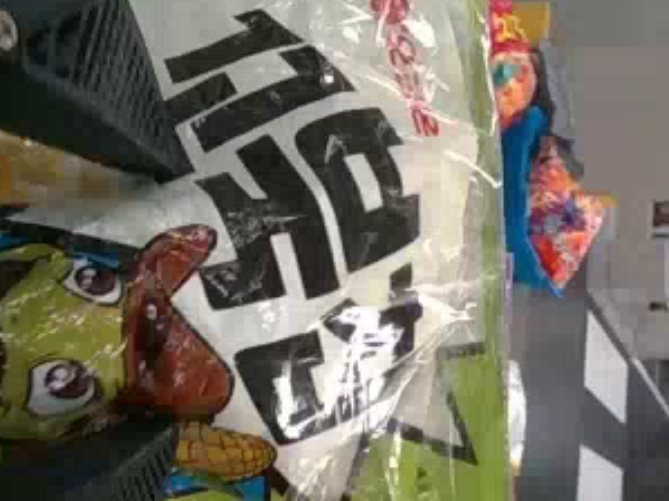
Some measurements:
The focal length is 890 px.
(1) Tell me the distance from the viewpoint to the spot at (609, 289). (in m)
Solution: 5.96
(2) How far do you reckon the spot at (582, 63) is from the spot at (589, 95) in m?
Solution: 0.11
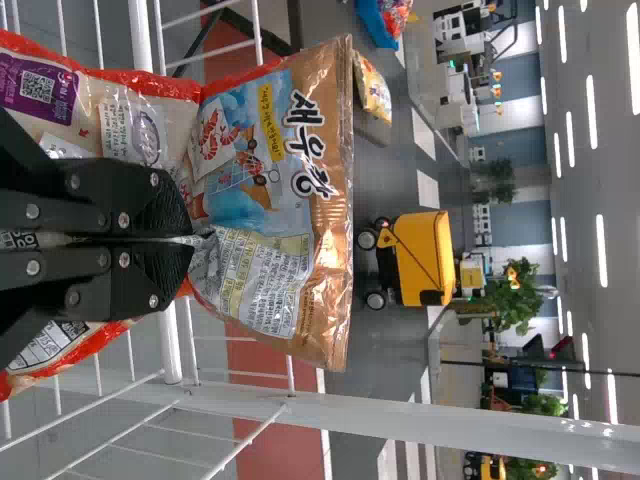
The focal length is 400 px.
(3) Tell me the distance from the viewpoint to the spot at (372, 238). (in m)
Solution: 3.17
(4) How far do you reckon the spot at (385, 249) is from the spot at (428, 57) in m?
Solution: 3.89
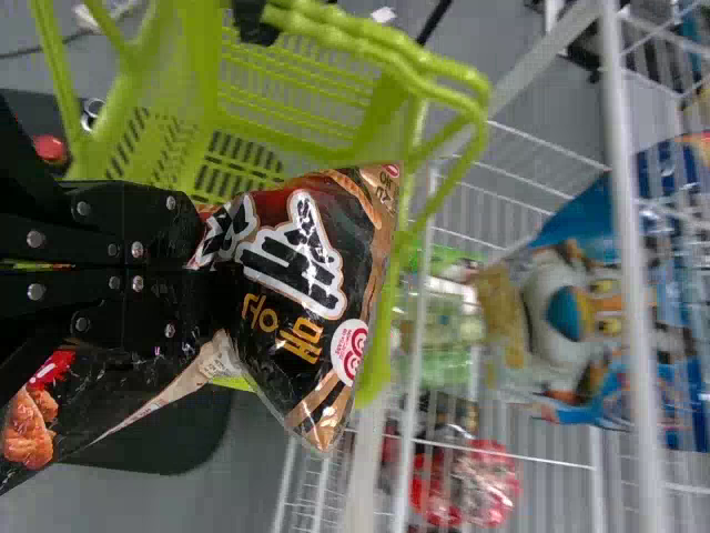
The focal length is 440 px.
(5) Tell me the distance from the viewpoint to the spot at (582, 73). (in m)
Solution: 1.90
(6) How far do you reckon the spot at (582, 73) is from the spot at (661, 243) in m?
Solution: 1.86
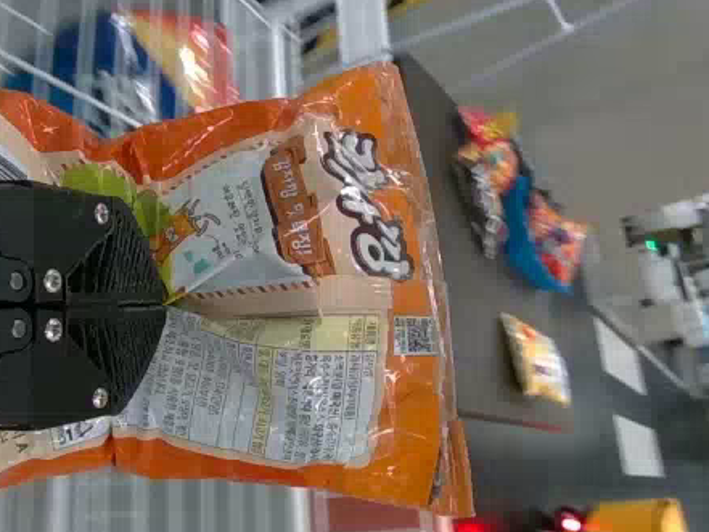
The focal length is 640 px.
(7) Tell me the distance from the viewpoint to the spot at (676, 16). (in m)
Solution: 1.56
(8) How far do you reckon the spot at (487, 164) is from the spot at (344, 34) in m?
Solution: 0.61
